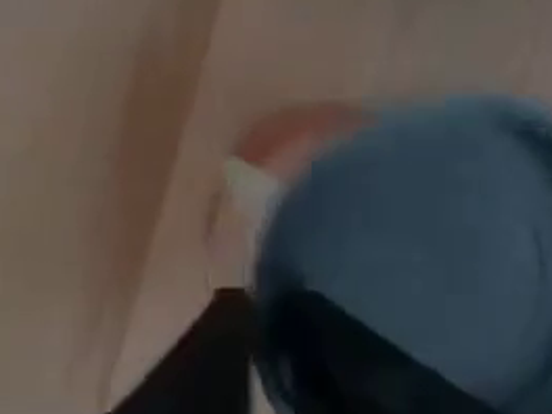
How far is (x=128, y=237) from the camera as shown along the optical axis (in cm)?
15.1

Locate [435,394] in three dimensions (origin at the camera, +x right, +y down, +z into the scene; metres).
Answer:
(0.016, 0.019, 0.072)

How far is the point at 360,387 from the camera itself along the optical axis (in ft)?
0.241

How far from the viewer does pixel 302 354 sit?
0.093 metres

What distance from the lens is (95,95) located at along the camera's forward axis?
0.144 m

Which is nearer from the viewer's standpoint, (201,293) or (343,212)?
(343,212)

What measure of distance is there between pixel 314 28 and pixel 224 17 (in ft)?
0.066

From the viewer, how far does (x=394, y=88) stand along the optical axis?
15.8cm

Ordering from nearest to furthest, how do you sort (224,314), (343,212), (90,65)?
(224,314)
(343,212)
(90,65)

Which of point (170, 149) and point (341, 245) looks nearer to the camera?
point (341, 245)

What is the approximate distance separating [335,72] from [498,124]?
48 millimetres

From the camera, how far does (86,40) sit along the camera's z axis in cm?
14.2

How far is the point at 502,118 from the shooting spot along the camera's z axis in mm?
116

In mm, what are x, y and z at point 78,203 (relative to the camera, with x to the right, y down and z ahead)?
(-44, -1, 147)

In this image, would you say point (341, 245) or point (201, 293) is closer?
point (341, 245)

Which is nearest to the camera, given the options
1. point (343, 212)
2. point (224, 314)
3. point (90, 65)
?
point (224, 314)

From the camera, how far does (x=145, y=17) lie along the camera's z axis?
0.471 feet

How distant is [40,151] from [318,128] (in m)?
0.062

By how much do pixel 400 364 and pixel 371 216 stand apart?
0.040 meters

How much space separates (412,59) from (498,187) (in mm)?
50

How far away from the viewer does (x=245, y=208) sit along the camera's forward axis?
0.154 m

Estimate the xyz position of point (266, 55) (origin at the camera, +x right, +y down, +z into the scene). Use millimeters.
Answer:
(-2, -34, 150)
